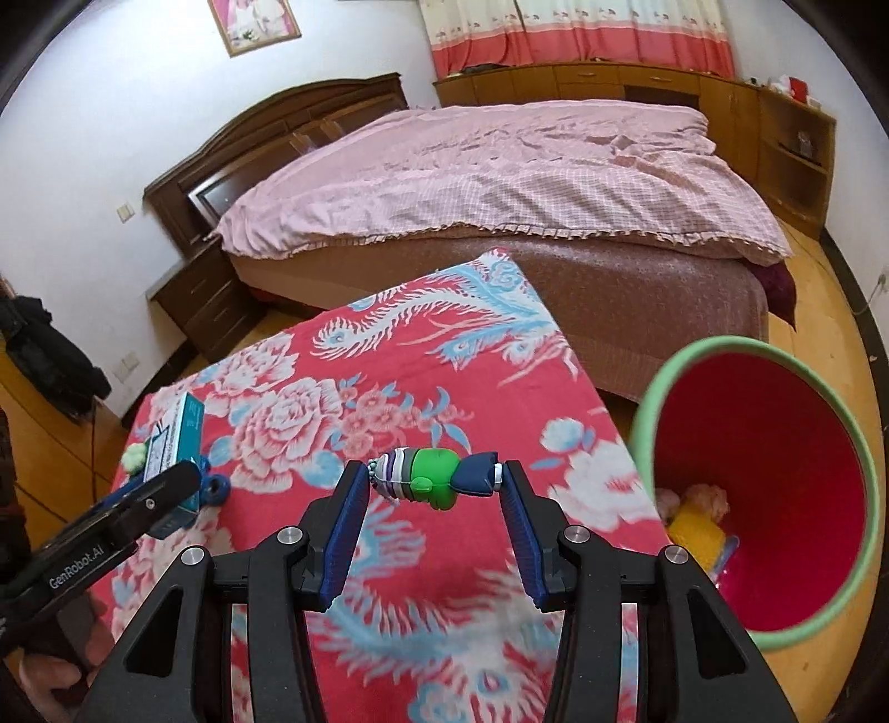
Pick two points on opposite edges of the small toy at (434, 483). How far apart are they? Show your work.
Actual size: about 2.0 cm
Edge pixels: (433, 508), (436, 448)
Size in the image = sqrt((436 - 433)^2 + (508 - 448)^2) = 60 px
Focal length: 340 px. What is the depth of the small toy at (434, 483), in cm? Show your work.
Depth = focal length * actual size / size in the image = 340 * 2.0 / 60 = 11.3 cm
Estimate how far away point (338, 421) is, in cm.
25.0
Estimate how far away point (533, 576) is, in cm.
6.7
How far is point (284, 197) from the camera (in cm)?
119.5
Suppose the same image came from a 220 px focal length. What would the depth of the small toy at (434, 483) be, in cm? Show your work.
Depth = focal length * actual size / size in the image = 220 * 2.0 / 60 = 7.3 cm
